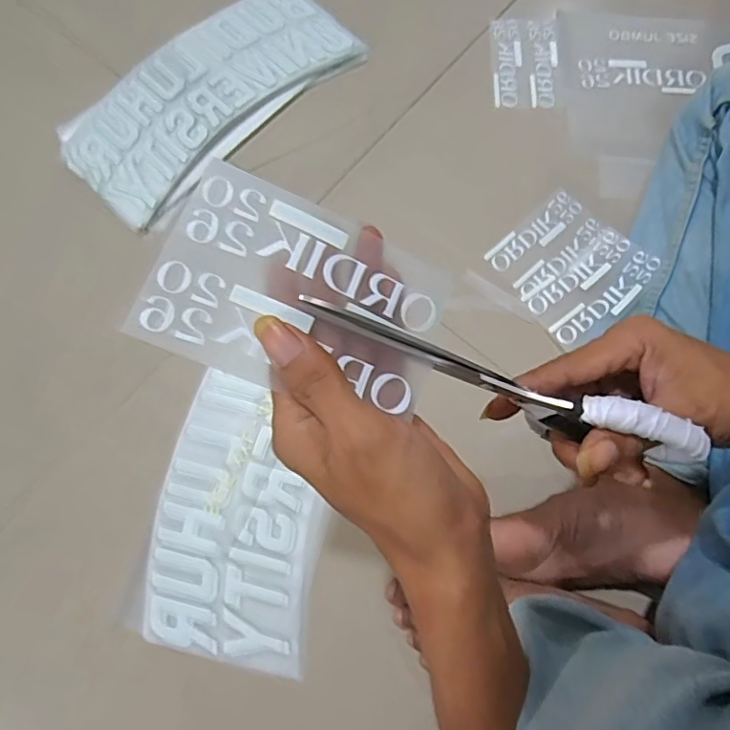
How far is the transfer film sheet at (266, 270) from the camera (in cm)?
24.2
